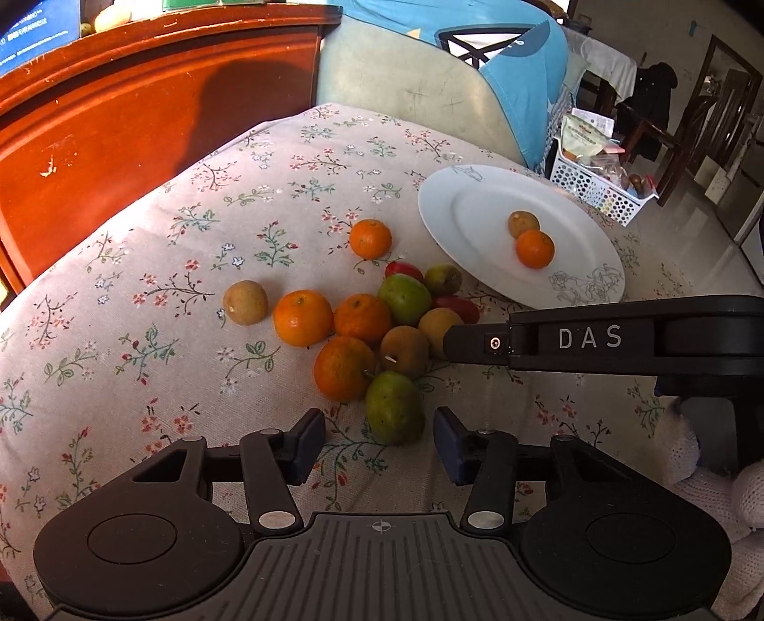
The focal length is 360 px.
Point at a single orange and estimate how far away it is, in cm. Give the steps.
Pixel: (370, 238)
Edge pixels: (349, 239), (392, 239)
Size in the image = 392 - 349 = 43 px
True size: about 3.0 cm
Depth = focal length * true size / size in the image = 360 * 3.0 / 43 = 25.1 cm
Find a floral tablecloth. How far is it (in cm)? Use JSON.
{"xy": [143, 249], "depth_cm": 22.8}
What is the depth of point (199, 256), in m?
0.231
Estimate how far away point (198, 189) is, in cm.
28.3
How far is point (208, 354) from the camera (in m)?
0.185
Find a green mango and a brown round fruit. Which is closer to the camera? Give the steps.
Green mango: at (396, 406), depth: about 16.1 cm
Brown round fruit: at (405, 351), depth: about 18.2 cm
Depths: 16.1 < 18.2
Closer to the camera: green mango
